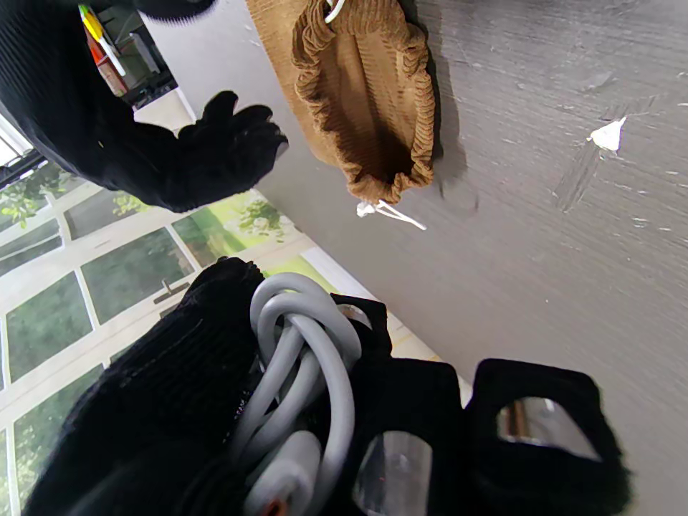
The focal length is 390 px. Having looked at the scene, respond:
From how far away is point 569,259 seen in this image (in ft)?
0.824

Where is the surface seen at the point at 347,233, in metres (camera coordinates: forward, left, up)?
(0.556, -0.004, 0.034)

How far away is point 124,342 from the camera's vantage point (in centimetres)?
59.7

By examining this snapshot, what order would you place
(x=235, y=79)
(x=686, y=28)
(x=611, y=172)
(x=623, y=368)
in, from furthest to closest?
(x=235, y=79) → (x=623, y=368) → (x=611, y=172) → (x=686, y=28)

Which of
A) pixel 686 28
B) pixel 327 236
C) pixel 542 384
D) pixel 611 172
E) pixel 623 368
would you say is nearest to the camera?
pixel 542 384

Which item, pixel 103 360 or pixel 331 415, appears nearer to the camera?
pixel 331 415

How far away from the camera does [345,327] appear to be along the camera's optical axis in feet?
0.265

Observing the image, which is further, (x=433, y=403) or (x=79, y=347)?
(x=79, y=347)

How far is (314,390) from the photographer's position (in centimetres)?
7.4

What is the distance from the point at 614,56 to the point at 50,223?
1038 millimetres

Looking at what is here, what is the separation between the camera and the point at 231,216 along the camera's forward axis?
0.774 metres

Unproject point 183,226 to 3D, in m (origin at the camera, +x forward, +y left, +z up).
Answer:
(0.770, 0.324, 0.064)

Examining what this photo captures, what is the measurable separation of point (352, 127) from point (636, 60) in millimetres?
188

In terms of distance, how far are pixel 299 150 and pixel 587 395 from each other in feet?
1.636

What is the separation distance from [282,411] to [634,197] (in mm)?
199

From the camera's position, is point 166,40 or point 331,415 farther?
point 166,40

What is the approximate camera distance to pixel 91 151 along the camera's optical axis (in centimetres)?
15.1

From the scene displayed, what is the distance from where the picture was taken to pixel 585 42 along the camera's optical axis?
0.173 metres

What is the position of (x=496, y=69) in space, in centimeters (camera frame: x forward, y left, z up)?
(21.4, -7.8, 9.7)

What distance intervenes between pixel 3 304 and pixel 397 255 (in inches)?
30.00

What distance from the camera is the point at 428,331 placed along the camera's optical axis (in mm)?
529

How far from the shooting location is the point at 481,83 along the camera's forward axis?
0.227 meters
